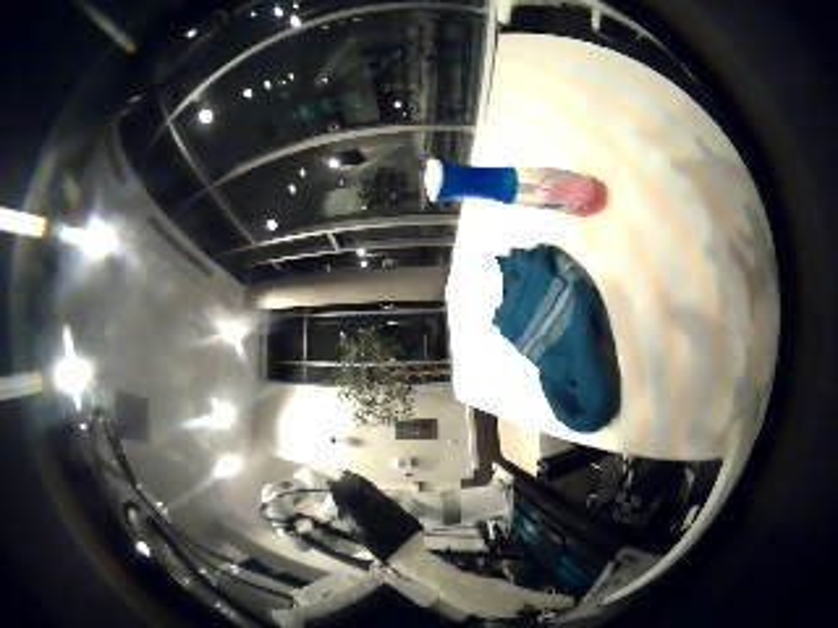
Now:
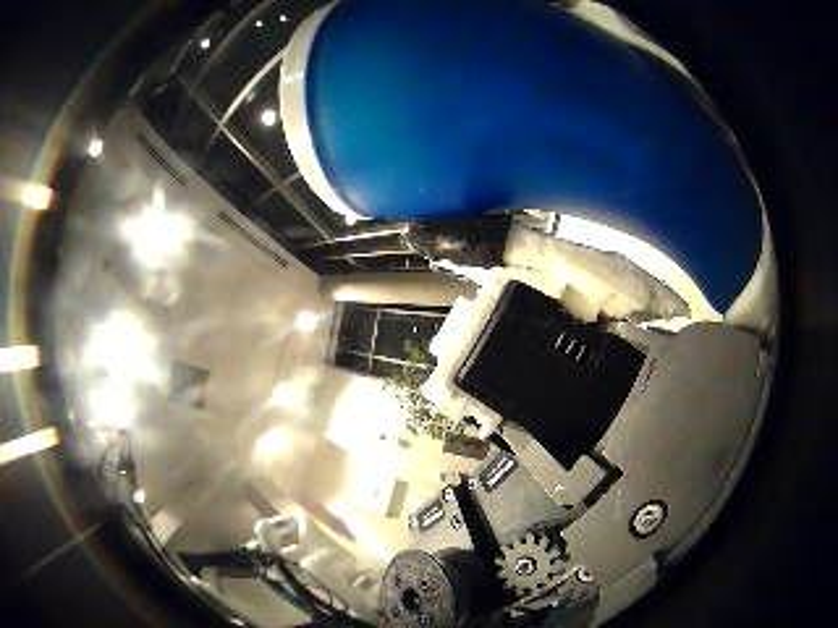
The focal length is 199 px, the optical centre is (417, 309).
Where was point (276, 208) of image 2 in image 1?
[203, 210]
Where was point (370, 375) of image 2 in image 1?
[306, 382]
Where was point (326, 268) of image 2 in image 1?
[249, 274]
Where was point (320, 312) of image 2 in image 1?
[248, 323]
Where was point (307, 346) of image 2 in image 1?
[240, 361]
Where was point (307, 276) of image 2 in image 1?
[231, 284]
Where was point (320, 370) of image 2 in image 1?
[255, 385]
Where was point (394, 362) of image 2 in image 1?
[329, 366]
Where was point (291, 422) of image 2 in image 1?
[238, 445]
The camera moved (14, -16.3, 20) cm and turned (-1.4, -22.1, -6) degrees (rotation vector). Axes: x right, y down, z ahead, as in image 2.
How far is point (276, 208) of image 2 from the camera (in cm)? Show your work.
Match in image 1: (203, 210)
Lens distortion: too large to triangulate
Depth by eye ≈ 264.3 cm
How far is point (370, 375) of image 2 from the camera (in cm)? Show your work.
Match in image 1: (306, 382)
Lens distortion: too large to triangulate
Depth by eye ≈ 371.1 cm
